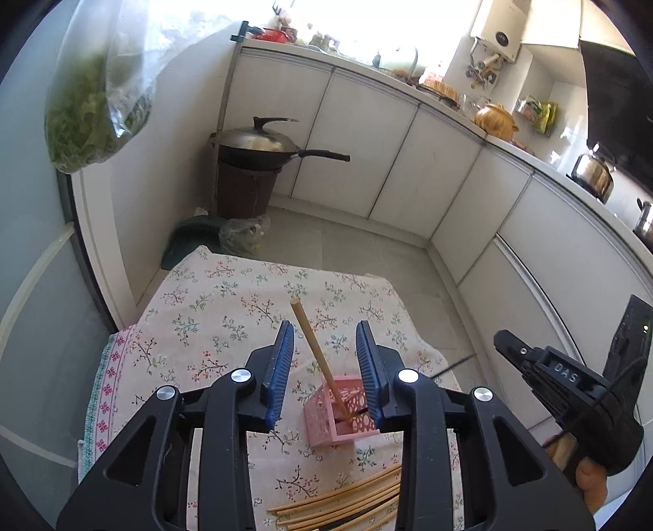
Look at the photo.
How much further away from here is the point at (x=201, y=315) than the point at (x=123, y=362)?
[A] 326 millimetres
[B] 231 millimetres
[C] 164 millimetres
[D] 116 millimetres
D
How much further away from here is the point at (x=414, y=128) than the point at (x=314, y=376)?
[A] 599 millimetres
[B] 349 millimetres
A
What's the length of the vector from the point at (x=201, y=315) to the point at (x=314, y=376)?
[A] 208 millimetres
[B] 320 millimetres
A
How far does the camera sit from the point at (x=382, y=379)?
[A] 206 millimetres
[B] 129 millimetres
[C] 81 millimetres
C
